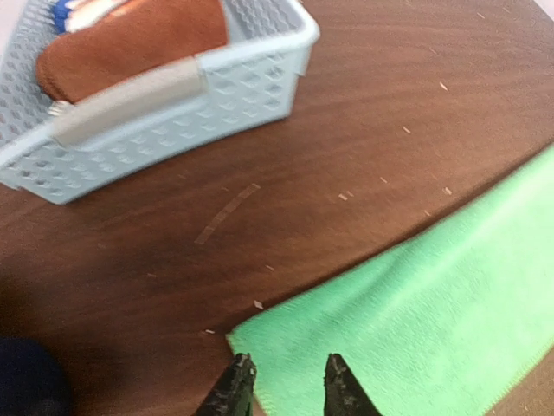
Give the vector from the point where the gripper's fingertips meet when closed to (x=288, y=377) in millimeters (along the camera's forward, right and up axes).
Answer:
(63, 2, -43)

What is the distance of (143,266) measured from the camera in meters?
0.173

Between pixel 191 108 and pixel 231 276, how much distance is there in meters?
0.102

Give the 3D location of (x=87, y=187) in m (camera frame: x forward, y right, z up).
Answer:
(0.174, -0.139, 0.021)

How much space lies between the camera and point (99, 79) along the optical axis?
178 millimetres

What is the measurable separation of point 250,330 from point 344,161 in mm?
129

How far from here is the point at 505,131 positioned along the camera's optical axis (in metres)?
0.220

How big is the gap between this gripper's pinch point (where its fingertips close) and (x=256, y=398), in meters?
0.082

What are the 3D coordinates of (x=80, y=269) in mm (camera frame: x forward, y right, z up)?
(169, -144, -37)

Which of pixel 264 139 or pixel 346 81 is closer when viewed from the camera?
pixel 264 139

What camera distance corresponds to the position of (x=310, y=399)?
0.498 feet

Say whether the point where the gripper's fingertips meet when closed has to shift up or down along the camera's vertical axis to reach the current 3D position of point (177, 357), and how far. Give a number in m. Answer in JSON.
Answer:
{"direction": "down", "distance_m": 0.034}

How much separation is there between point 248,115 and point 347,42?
0.458ft

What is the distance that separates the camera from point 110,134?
0.139m

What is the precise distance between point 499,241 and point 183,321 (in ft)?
0.772

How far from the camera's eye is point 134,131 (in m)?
0.146

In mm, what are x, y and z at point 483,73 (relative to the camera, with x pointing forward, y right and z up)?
(242, 219, 158)

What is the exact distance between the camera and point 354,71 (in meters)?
0.227

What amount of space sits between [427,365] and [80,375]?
0.773ft

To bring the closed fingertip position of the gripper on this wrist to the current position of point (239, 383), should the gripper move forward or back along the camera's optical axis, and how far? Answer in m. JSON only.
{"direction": "back", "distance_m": 0.020}

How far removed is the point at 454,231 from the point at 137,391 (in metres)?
0.244

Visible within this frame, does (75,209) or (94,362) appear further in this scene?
(75,209)

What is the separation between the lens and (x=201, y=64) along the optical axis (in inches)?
4.58

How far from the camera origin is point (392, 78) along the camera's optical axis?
227mm
